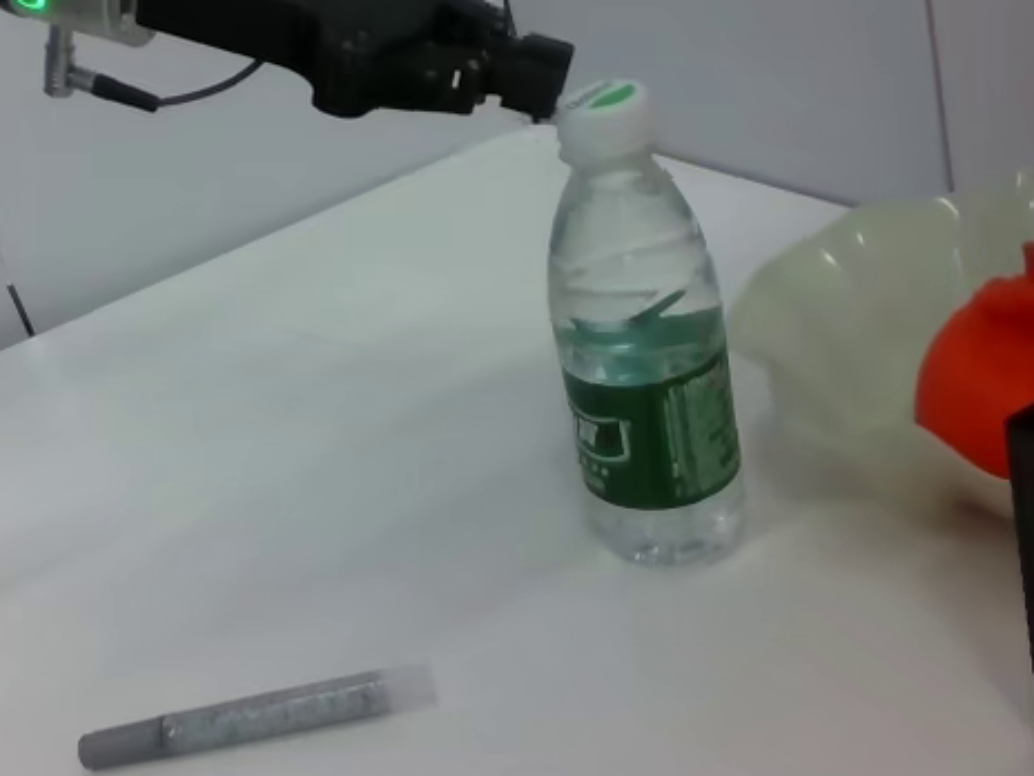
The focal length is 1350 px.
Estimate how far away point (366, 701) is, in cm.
47.3
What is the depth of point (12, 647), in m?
0.58
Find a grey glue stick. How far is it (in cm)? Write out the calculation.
Position in the image: (257, 712)
Endpoints: (79, 755), (430, 683)
Apparent span = sqrt((430 - 79)^2 + (755 - 683)^2) = 358 px
Physical span ≈ 12.9 cm
Distance from the camera = focal length * physical span / apparent span = 1350 * 12.9 / 358 = 48.6 cm
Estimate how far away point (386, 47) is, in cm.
44.6
